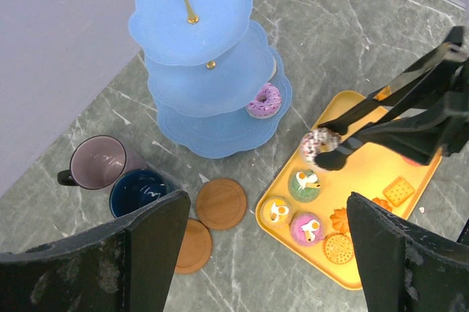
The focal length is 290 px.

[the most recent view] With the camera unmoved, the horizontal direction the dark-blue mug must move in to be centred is right.
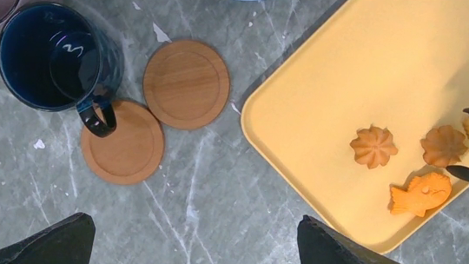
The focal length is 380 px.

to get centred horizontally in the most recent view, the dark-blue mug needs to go right.
